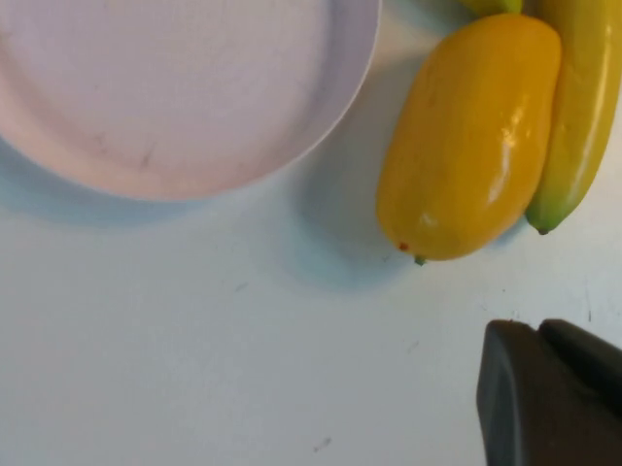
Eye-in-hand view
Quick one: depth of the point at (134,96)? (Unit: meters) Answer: 0.261m, roughly.
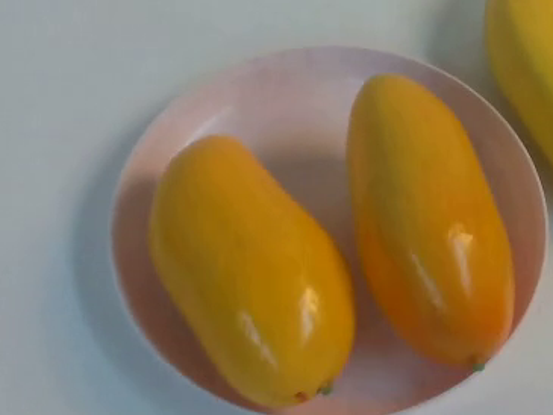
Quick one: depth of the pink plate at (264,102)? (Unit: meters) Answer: 0.436m, roughly.
